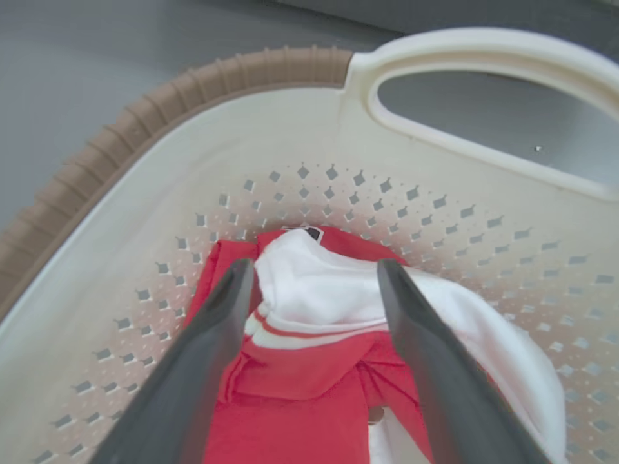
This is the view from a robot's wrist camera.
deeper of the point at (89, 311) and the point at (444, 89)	The point at (444, 89).
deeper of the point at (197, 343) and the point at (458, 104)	The point at (458, 104).
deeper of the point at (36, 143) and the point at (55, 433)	The point at (36, 143).
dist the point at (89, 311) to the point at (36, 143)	236mm.
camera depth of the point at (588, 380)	132mm.
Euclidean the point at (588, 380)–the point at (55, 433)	225mm.
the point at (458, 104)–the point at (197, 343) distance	279mm.
